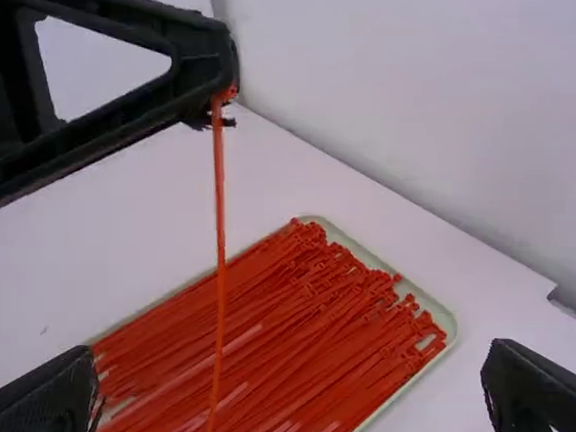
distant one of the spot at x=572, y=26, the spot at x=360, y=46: spot at x=360, y=46
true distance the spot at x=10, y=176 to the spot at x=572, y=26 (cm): 43.8
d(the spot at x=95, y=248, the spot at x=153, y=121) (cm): 54.7
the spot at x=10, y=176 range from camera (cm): 9.3
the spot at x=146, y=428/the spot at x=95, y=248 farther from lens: spot at x=95, y=248
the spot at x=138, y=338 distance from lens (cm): 45.3
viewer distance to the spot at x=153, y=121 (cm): 9.8
